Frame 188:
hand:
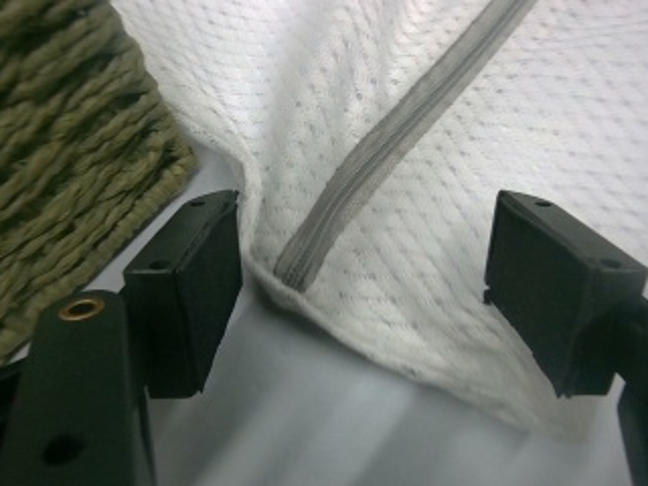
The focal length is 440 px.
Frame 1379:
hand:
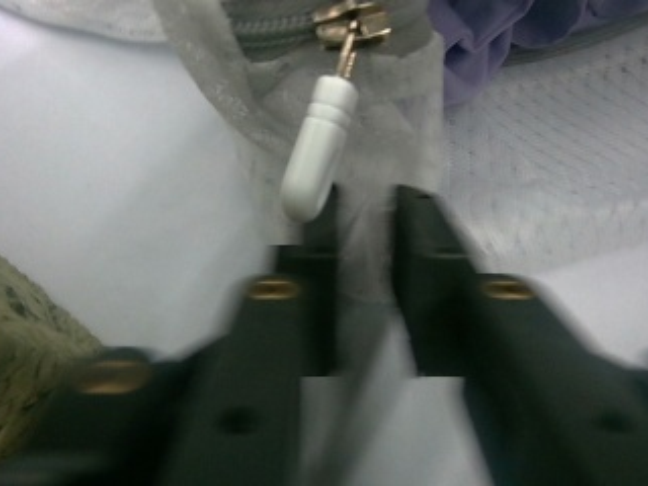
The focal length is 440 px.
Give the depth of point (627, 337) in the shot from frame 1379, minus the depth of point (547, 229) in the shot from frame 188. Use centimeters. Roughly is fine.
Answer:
3 centimeters
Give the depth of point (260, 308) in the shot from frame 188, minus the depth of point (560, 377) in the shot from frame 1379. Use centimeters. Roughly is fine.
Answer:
6 centimeters
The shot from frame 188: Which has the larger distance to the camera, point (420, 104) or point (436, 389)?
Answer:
point (420, 104)
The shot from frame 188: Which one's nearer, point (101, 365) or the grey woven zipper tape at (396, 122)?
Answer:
point (101, 365)
